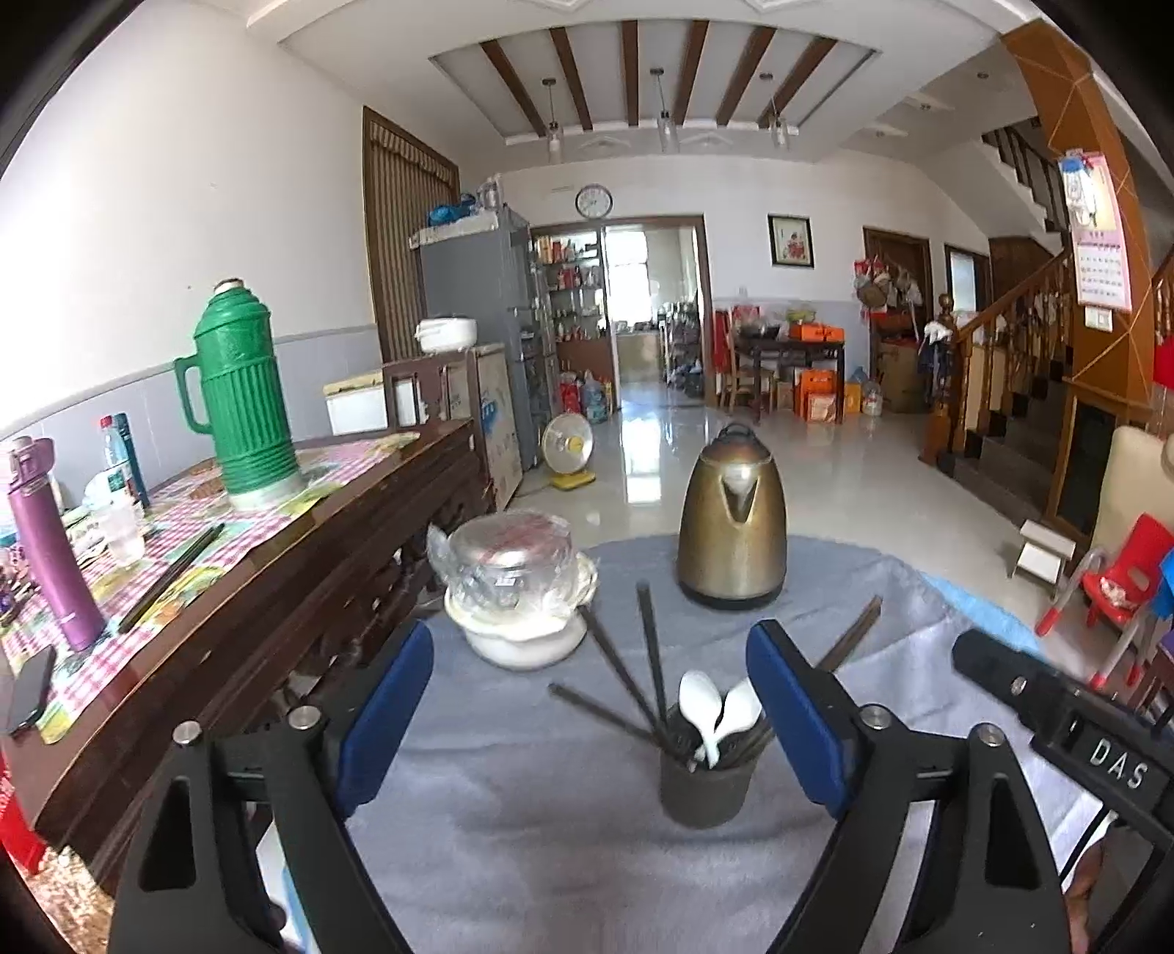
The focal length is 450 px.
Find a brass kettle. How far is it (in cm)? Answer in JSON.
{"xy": [731, 529], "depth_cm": 52.9}
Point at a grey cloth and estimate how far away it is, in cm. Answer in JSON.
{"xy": [513, 829], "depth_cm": 30.8}
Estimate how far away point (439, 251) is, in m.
2.51
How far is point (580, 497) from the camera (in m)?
2.55
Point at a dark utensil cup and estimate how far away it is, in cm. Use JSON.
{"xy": [704, 781], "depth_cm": 26.1}
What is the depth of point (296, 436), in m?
1.58
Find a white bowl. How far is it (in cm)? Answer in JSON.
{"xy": [523, 637], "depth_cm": 44.9}
